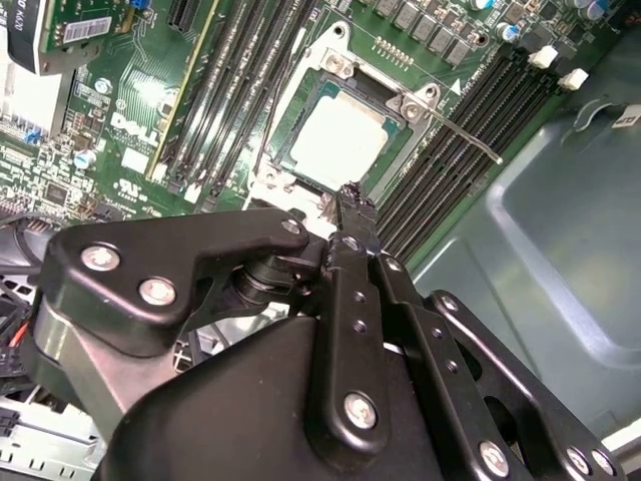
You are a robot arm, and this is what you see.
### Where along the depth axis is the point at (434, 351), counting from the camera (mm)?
87

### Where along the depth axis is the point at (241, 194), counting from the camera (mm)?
238

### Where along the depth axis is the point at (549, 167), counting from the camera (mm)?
204

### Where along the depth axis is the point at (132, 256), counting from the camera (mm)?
74

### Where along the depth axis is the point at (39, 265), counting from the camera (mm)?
252

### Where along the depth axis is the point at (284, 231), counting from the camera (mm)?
111

